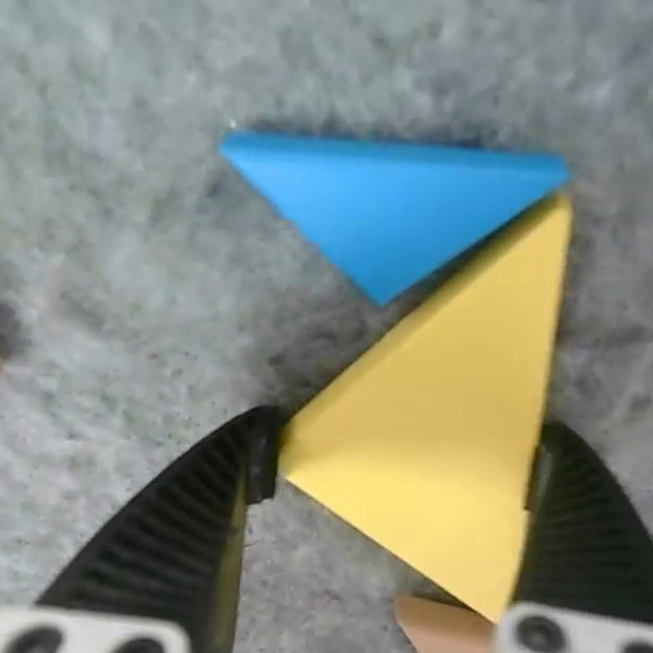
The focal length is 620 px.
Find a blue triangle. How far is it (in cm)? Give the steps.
Position in the image: (391, 211)
Endpoints: (384, 302), (396, 144)
Size in the image = √((396 - 384)² + (302 - 144)²) = 158 px
Actual size ≈ 2.5 cm
Depth = focal length · actual size / size in the image = 620 · 2.5 / 158 = 9.8 cm
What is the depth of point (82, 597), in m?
0.07
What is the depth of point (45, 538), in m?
0.14
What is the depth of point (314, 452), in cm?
11.4
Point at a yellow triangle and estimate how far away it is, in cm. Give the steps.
Position in the image: (413, 446)
Endpoints: (338, 378), (542, 410)
Size in the image = √((542 - 338)² + (410 - 378)²) = 206 px
Actual size ≈ 3.6 cm
Depth = focal length · actual size / size in the image = 620 · 3.6 / 206 = 10.8 cm
